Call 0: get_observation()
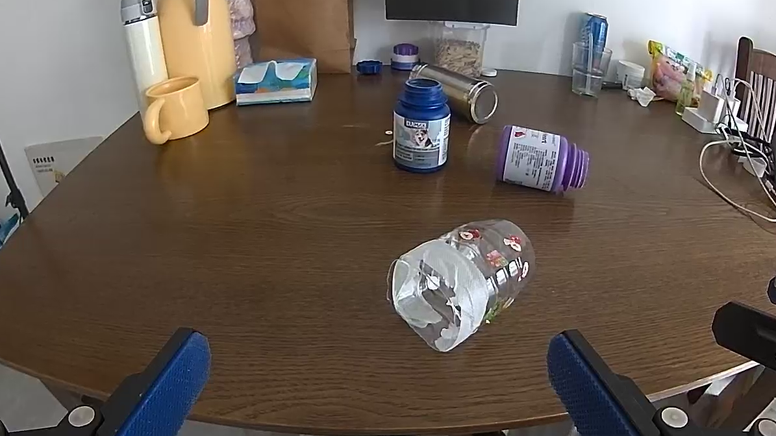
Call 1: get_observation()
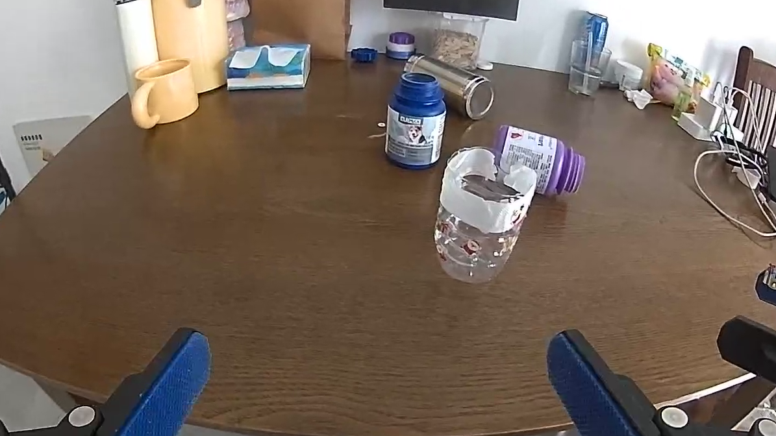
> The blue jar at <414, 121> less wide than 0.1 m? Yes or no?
yes
